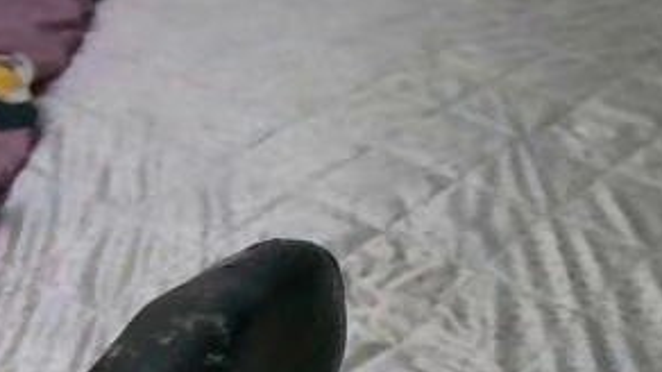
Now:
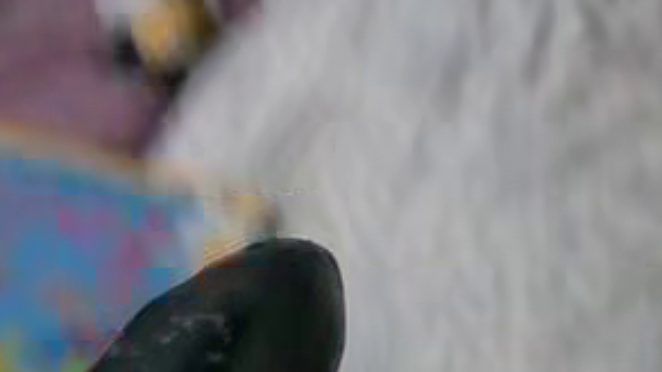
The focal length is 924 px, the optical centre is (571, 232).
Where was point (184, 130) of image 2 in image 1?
out of view
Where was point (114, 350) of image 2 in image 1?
on the gripper
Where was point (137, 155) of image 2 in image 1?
out of view
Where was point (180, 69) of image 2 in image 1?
out of view
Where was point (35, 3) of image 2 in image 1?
out of view
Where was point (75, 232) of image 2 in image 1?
out of view
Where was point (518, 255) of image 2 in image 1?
out of view
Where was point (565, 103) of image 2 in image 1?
out of view
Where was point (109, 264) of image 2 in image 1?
out of view
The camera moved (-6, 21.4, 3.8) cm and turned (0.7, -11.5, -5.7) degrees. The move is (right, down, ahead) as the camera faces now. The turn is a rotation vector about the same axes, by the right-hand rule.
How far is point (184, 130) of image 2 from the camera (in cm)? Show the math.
Match in image 1: out of view, so can't triangulate
Estimated depth ~ 52.4 cm
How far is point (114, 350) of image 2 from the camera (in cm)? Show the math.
Match in image 1: it moves with the camera, so can't triangulate
Estimated depth ~ 7.1 cm
